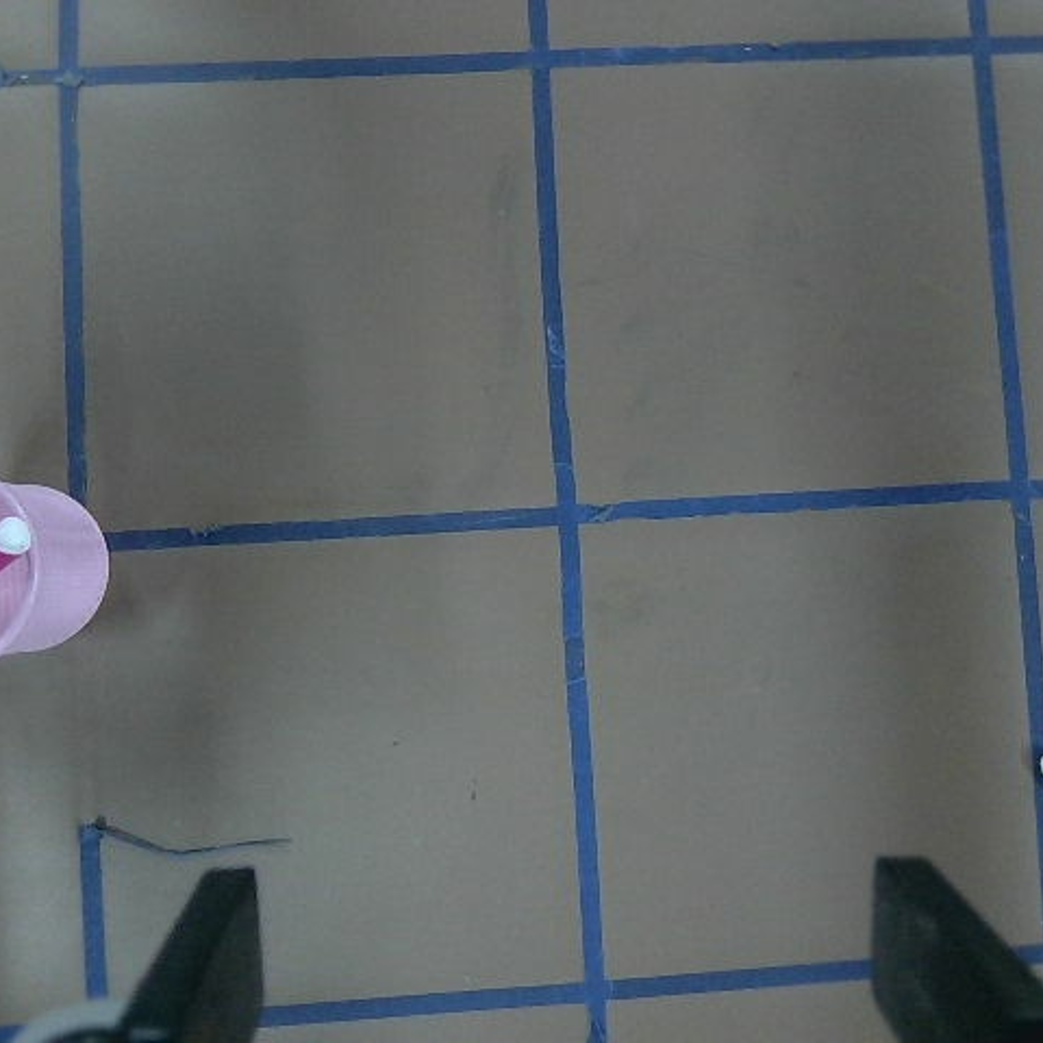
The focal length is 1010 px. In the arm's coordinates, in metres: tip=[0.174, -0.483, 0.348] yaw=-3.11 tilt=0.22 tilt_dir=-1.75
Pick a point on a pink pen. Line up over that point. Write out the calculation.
Pink pen: pixel (5, 544)
Going straight down, the gripper lands at: (481, 711)
Offset right in the image ~ -0.189 m
Offset up in the image ~ 0.078 m
Image right, in the arm's axes = (cos(yaw), sin(yaw)) = (cos(-3.11), sin(-3.11)) = (-1.000, -0.032)
Image up, in the arm's axes = (-sin(yaw), cos(yaw)) = (0.032, -1.000)
Move = offset right * image right + offset up * image up = -0.189 * (-1.000, -0.032) + 0.078 * (0.032, -1.000) = (0.191, -0.072) m
New position = tip + move = (0.174, -0.483) + (0.191, -0.072) = (0.365, -0.555) m
Length of the move = sqrt(0.191**2 + (-0.072)**2) = 0.204 m
Lined up to begin with (within 0.02 m)? 0.204 >= 0.02, so no
